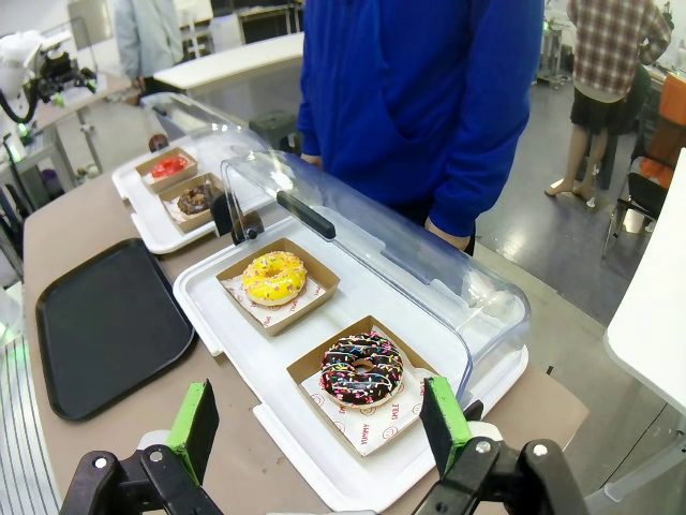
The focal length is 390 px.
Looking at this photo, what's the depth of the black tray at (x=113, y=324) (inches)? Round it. Around 21 in
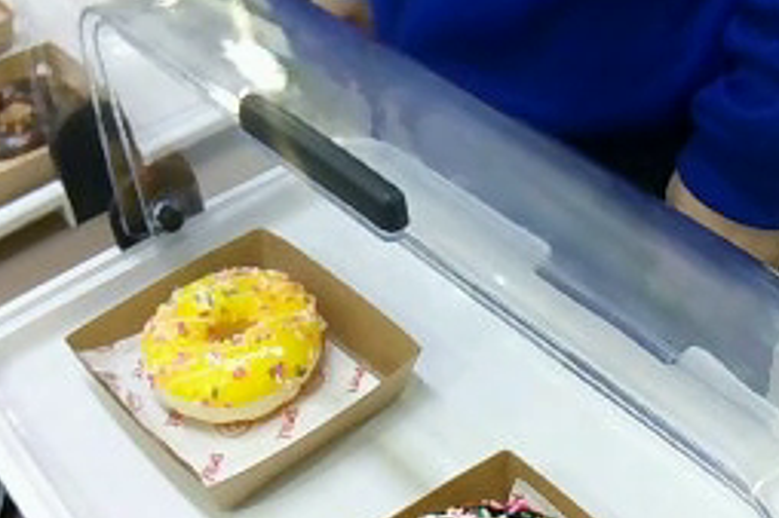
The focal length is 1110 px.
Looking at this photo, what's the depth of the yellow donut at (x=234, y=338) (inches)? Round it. Around 22 in
